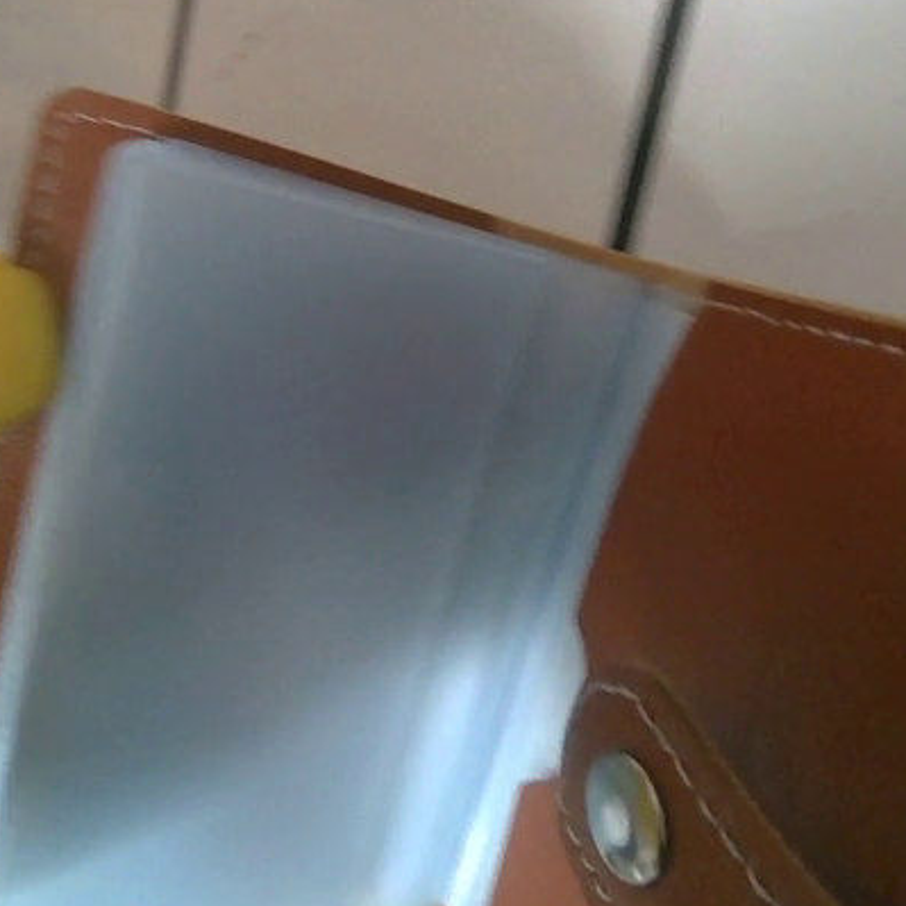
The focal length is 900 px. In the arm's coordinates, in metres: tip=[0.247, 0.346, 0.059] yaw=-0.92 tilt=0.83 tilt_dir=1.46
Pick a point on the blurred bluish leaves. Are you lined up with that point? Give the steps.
Blurred bluish leaves: at (303, 566)
Where the gripper would land if lowered vertically: (551, 653)
Error right in the picture ≈ -0.016 m
Error up in the picture ≈ 0.015 m
Picture right, in the arm's axes = (cos(yaw), sin(yaw)) = (cos(-0.92), sin(-0.92)) = (0.606, -0.796)
Picture up, in the arm's axes = (-sin(yaw), cos(yaw)) = (0.796, 0.606)
Move = error right × picture right + error up × picture up = -0.016 × (0.606, -0.796) + 0.015 × (0.796, 0.606) = (0.002, 0.022) m
Target = tip + move = (0.247, 0.346) + (0.002, 0.022) = (0.249, 0.368) m
Length of the move = √(0.002² + 0.022²) = 0.022 m
Lined up (within 0.02 m)? 0.022 ≥ 0.02, so no
